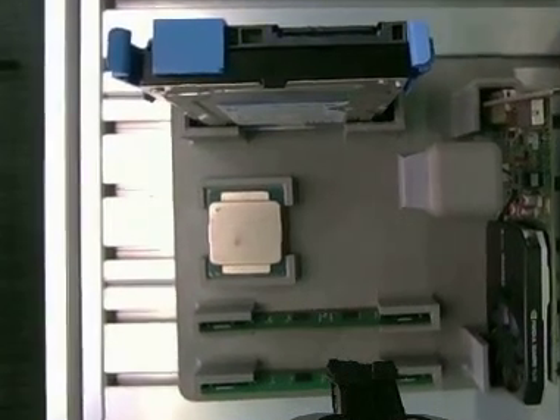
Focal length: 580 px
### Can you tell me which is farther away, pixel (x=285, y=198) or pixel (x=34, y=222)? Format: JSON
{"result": "pixel (x=34, y=222)"}

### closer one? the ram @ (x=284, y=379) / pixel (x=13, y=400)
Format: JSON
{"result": "ram @ (x=284, y=379)"}

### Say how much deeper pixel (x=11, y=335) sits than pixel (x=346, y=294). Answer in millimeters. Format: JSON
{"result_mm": 896}

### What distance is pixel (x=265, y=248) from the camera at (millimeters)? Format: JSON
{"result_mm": 352}

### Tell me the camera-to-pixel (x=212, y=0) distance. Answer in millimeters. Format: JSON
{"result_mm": 369}

